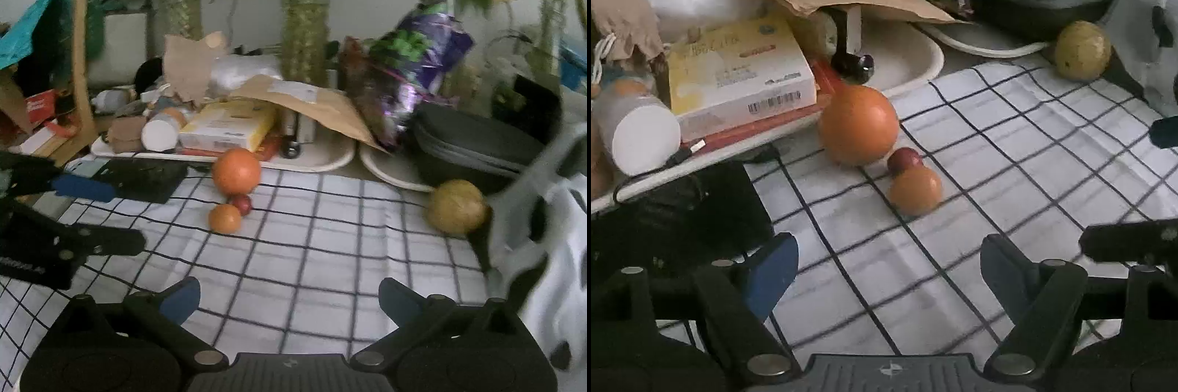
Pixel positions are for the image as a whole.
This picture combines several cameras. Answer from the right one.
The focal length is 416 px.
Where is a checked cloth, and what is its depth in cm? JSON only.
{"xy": [1005, 166], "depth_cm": 28.1}
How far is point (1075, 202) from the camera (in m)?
0.256
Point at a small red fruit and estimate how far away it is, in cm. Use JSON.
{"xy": [905, 160], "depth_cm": 25.8}
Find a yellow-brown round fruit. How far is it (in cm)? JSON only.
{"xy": [1084, 52], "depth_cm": 33.4}
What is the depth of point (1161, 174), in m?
0.272
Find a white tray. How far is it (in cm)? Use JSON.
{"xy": [910, 65], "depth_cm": 35.8}
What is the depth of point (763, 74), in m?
0.297
